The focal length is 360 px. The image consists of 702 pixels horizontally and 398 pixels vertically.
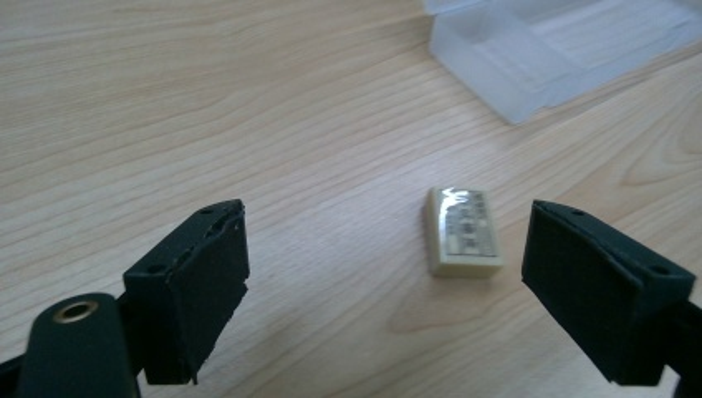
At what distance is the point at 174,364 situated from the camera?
0.222ft

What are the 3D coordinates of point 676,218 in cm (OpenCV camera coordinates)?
(14.0, 0.8, 15.4)

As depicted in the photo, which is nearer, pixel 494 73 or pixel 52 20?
pixel 494 73

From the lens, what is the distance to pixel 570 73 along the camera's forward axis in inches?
6.67

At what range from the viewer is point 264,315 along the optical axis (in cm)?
11.9

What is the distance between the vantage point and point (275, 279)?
0.414ft

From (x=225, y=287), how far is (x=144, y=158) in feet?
0.317

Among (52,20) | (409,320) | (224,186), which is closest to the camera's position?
(409,320)

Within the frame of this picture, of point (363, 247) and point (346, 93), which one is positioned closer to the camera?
point (363, 247)

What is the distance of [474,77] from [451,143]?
42 millimetres

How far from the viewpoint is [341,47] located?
0.203 meters

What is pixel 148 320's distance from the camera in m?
0.065

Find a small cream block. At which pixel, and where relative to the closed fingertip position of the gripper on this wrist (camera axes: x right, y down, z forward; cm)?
[462,231], offset (3.1, 0.4, 1.7)

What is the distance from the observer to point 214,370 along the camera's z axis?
109mm

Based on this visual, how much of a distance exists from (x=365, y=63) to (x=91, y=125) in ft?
0.442

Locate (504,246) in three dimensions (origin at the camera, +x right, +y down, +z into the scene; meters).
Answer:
(0.060, 0.018, 0.140)

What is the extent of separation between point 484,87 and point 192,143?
0.467 ft

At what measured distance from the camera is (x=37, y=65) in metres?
0.176
